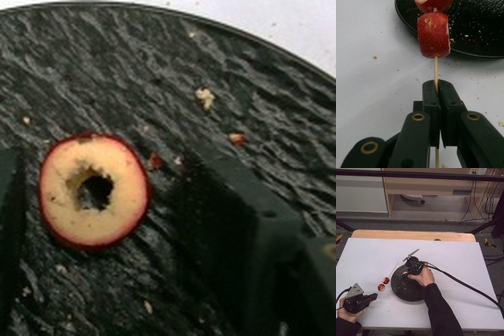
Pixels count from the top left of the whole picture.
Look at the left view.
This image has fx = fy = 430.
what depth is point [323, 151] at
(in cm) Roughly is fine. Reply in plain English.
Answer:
The camera depth at point [323, 151] is 12 centimeters.
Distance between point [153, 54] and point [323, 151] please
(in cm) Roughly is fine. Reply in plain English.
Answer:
The direct distance between point [153, 54] and point [323, 151] works out to 5 centimeters.
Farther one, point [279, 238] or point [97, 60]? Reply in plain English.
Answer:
Of point [279, 238] and point [97, 60], the more distant from the viewpoint is point [97, 60].
